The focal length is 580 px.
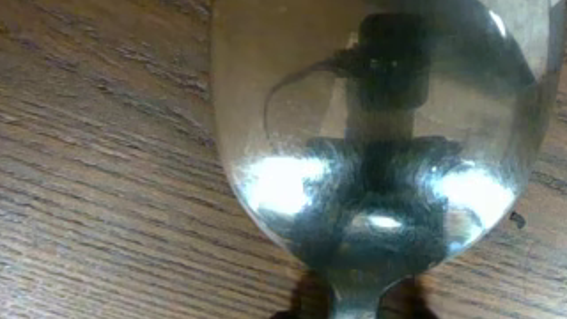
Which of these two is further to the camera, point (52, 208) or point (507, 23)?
point (52, 208)

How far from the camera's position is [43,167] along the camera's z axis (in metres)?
0.10

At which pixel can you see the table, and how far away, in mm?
(4, 117), 93 mm

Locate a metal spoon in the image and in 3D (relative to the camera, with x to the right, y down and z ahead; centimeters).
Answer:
(385, 46), at (1.2, -1.4, 6.8)

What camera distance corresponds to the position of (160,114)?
3.47 inches

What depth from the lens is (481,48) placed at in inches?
2.65

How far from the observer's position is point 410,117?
7.1 cm

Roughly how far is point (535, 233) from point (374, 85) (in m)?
0.04

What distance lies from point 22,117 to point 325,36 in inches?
1.98

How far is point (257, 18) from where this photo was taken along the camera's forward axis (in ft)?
0.23

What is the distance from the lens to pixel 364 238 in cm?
7.8

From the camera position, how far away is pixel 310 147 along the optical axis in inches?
2.92

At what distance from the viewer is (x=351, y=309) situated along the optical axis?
0.09m

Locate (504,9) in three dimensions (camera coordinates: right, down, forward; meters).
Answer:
(0.027, -0.018, 0.066)

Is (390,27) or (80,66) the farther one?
(80,66)

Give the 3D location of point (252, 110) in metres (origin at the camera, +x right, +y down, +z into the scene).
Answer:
(-0.004, -0.006, 0.076)

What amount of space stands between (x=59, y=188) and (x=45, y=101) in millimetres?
14
